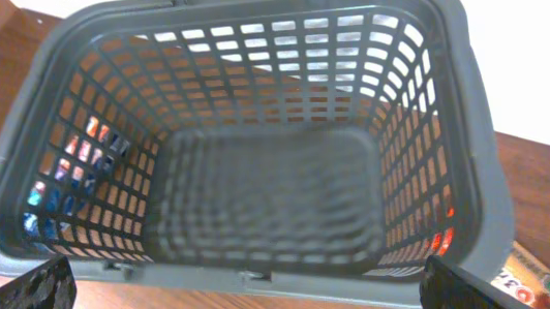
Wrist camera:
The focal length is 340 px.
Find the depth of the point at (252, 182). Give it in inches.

Roughly 20.9 inches.

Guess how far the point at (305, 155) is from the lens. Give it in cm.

Roughly 53.8 centimetres.

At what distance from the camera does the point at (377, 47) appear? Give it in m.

Roughly 0.393 metres.

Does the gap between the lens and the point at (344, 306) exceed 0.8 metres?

No.

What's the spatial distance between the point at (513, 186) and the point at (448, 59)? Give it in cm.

Roughly 32.1 centimetres.

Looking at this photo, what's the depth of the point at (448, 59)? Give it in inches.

Roughly 11.4 inches.

